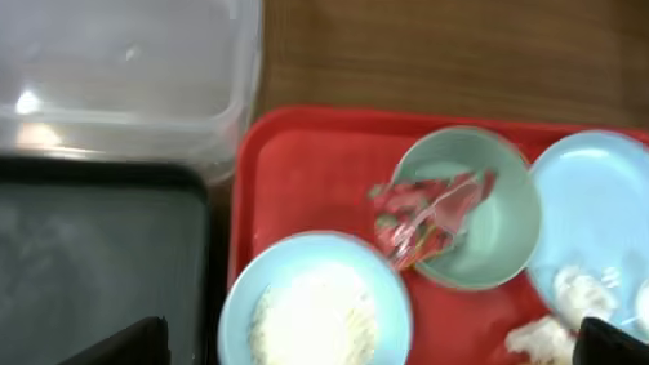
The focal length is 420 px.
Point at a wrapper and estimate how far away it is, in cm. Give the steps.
Position in the image: (432, 209)
Edges: (432, 179), (442, 249)
Span in the image = sqrt((442 - 432)**2 + (249 - 179)**2) = 71 px
Actual span ~ 5.1 cm
Distance = focal length * actual span / span in the image = 420 * 5.1 / 71 = 30.2 cm
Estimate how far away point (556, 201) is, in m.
0.368
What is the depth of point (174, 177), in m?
0.285
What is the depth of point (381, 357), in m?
0.289
